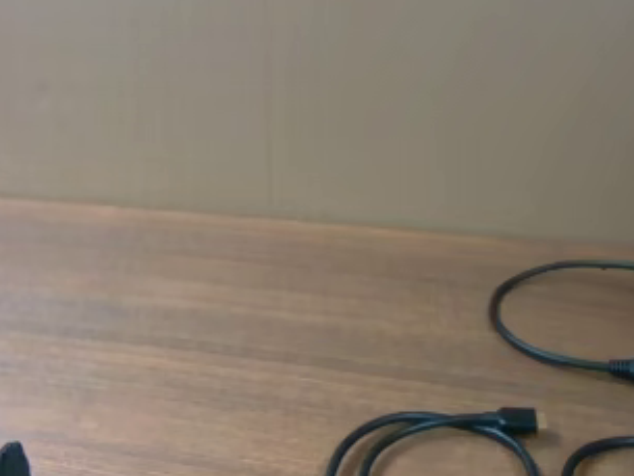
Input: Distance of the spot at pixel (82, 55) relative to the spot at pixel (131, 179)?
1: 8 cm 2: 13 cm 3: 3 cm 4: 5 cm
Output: 2
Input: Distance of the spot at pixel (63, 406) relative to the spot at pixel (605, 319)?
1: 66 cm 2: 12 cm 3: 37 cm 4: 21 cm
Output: 3
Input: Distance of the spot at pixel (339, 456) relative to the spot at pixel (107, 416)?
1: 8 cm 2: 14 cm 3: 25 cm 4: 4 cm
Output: 2
